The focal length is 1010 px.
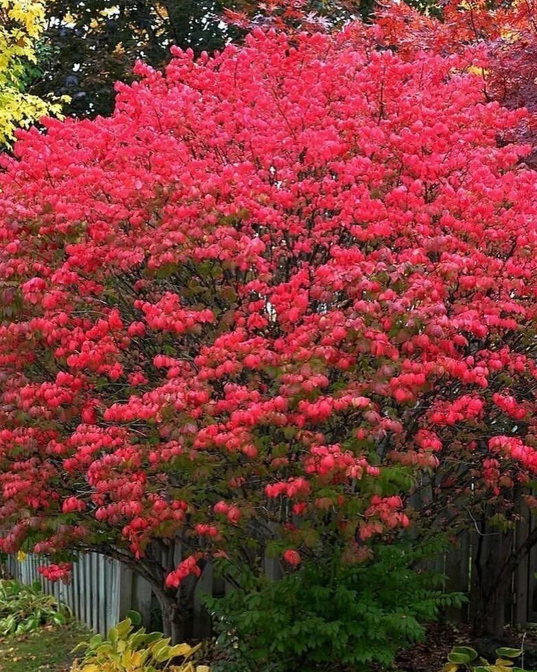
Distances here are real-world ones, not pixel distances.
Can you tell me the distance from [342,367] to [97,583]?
13.1 ft

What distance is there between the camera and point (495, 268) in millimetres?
5548

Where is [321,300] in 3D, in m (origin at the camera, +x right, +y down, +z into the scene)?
(0.29, -0.19, 5.49)

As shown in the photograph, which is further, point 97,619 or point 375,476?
point 97,619

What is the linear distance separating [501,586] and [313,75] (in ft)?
12.6

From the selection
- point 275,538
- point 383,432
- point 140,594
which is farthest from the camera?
point 140,594

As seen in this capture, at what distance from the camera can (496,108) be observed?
6319 mm

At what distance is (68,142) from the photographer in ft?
22.5

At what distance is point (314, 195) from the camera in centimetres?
586

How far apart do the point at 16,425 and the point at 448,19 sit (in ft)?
17.1

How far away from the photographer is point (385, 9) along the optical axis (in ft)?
35.6

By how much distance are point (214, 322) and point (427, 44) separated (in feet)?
12.9

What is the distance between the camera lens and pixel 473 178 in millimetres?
5799

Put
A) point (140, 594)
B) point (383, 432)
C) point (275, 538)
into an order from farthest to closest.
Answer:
1. point (140, 594)
2. point (275, 538)
3. point (383, 432)

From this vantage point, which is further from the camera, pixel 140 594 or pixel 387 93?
pixel 140 594

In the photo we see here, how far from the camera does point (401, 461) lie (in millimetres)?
5351

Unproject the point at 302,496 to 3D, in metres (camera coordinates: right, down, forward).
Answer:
(0.18, 0.85, 5.30)

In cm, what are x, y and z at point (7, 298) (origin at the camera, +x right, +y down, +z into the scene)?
(-158, -22, 615)

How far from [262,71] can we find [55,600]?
17.5ft

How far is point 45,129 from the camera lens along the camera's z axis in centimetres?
1211

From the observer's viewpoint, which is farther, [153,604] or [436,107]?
[153,604]

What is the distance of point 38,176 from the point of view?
6.58 metres

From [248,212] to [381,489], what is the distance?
1.69m
